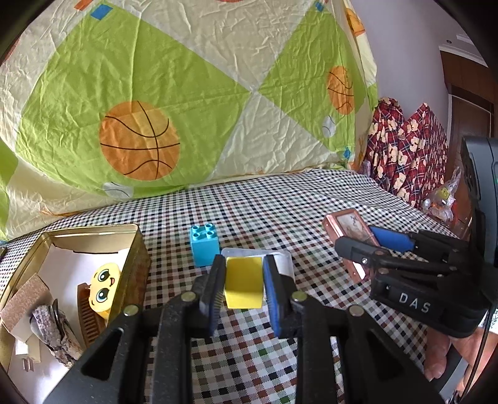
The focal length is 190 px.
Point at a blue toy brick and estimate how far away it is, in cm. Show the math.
Position in the image: (204, 245)
Endpoints: (190, 248), (219, 242)
Size in the image = sqrt((219 - 190)^2 + (248 - 242)^2) = 30 px
Actual size ≈ 3.2 cm
Distance from the camera = focal length * actual size / size in the image = 190 * 3.2 / 30 = 20.3 cm
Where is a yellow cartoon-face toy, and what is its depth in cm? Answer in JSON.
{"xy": [104, 287], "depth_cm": 13.0}
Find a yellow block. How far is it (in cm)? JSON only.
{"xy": [243, 284], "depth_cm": 11.9}
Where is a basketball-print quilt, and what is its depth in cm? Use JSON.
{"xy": [187, 93], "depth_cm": 28.7}
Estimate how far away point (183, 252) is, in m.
0.239
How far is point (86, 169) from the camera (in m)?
0.261
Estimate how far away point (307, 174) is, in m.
0.480
